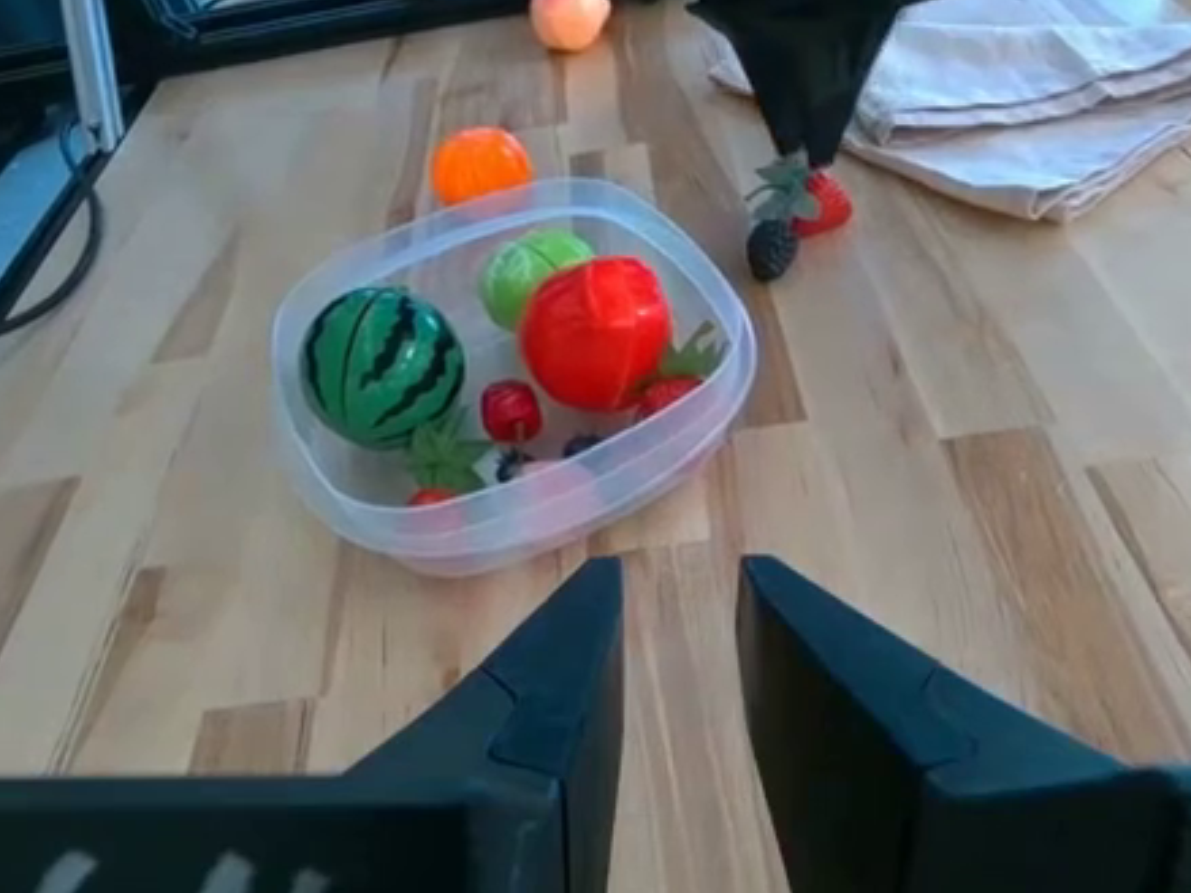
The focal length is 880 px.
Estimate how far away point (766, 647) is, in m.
0.090
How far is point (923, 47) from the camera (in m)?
0.500
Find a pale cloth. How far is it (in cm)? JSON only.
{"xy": [1021, 115], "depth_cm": 44.1}
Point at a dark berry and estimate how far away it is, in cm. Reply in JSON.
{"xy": [769, 237], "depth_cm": 38.5}
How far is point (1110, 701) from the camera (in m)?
0.244
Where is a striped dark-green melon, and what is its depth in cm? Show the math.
Position in the image: (383, 356)
Edge pixels: (315, 413), (443, 317)
Size in pixels = √((443 − 315)² + (413 − 317)²) = 160 px
Real size ≈ 5.6 cm
Depth = focal length × real size / size in pixels = 880 × 5.6 / 160 = 30.8 cm
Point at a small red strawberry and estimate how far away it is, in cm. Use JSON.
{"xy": [828, 194], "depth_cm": 39.6}
